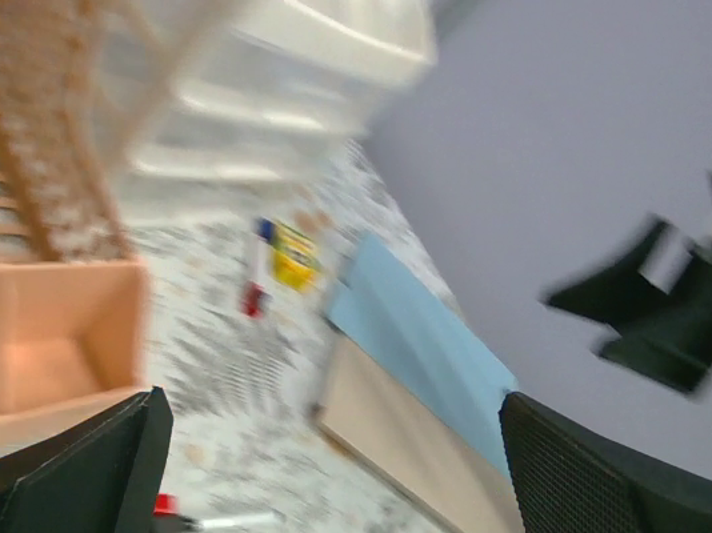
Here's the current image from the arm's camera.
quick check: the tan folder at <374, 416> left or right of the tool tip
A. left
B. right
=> B
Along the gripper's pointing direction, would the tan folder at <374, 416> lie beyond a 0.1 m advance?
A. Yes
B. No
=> A
